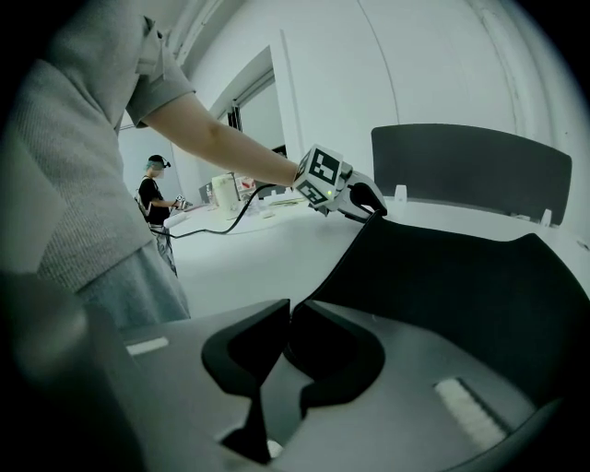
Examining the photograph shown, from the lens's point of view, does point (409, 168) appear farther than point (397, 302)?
Yes

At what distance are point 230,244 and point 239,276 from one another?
0.14 m

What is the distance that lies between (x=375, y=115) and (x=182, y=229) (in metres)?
1.03

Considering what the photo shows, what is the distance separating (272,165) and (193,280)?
0.893ft

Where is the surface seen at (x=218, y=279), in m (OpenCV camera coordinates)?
(-0.127, 0.078, 0.202)

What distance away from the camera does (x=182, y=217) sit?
0.77 m

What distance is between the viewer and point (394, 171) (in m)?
0.39

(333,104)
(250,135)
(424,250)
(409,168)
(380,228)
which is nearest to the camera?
(424,250)

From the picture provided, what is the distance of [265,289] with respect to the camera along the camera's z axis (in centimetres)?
17.3

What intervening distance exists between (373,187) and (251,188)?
0.42 m

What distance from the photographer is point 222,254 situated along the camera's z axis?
281 millimetres

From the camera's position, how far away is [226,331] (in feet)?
0.18

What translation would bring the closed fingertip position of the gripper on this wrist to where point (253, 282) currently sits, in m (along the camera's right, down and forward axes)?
(-0.056, 0.019, 0.081)

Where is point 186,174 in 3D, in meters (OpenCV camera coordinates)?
(-1.863, -0.972, 1.885)

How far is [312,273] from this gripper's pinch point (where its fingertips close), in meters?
0.09

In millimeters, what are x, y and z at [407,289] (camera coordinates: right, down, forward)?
(121, 63, 124)

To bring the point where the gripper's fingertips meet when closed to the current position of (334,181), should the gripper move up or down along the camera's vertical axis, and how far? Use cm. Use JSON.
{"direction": "up", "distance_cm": 14.0}

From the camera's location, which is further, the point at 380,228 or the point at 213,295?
the point at 380,228

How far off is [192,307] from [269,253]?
6.15 inches

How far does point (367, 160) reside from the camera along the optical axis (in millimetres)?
529

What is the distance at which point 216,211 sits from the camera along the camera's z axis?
836 millimetres

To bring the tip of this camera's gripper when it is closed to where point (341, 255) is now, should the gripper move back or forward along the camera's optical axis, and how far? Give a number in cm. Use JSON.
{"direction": "forward", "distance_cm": 10.3}

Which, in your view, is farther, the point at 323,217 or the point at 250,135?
the point at 250,135

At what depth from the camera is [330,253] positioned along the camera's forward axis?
0.22 metres

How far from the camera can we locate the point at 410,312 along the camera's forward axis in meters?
0.11

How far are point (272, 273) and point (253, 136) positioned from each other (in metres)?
1.38

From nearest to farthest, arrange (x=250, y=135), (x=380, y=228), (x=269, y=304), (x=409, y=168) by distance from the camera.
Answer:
1. (x=269, y=304)
2. (x=380, y=228)
3. (x=409, y=168)
4. (x=250, y=135)
